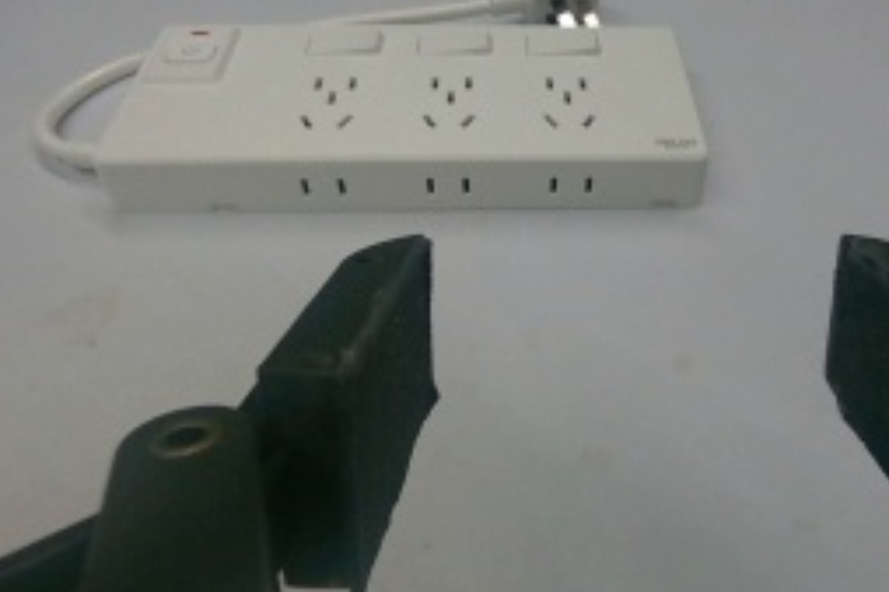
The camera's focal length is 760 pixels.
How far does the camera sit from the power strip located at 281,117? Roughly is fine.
27cm

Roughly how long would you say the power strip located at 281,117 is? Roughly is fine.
21cm

